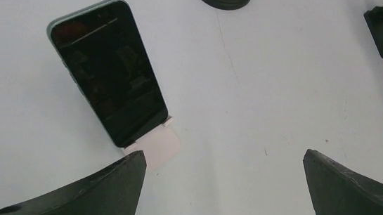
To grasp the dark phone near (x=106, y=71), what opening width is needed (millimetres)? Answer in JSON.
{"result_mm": 71}
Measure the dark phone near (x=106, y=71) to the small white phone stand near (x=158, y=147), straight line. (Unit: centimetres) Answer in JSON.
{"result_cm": 13.8}
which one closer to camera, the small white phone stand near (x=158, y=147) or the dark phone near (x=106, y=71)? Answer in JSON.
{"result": "dark phone"}
